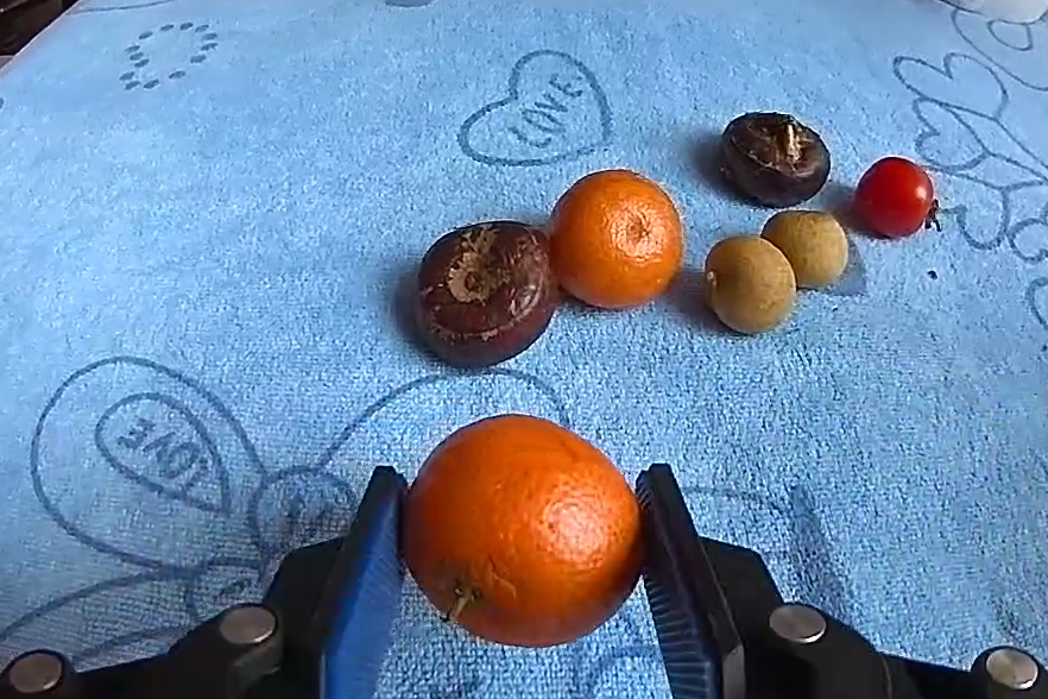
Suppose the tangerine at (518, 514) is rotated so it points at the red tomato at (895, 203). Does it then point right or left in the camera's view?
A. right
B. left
A
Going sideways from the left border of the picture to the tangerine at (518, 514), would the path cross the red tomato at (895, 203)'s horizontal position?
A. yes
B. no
B
